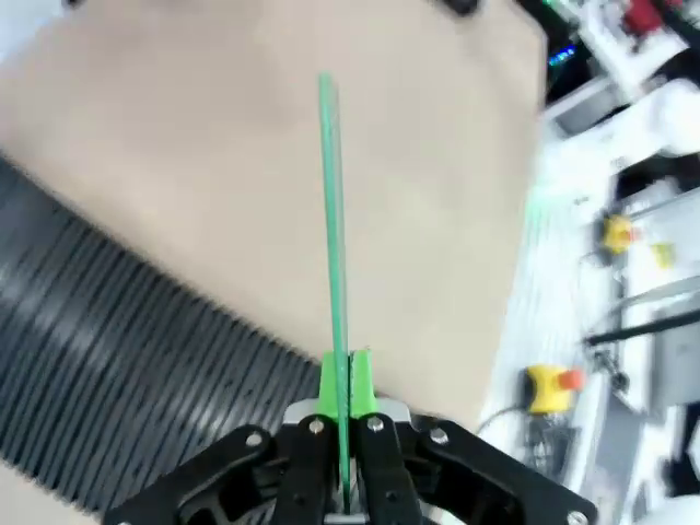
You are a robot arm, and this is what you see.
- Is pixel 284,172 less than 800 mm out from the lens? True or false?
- true
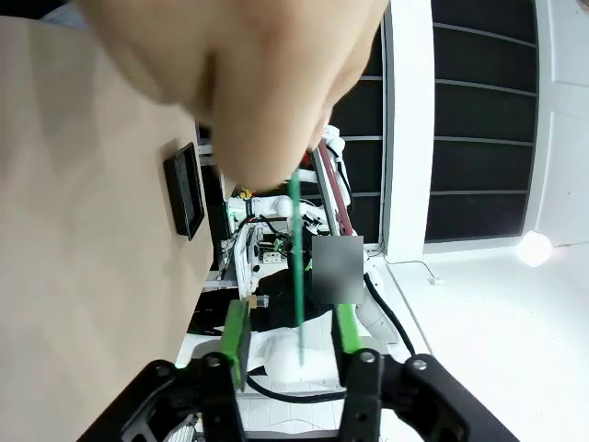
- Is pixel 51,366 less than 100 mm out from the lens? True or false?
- false
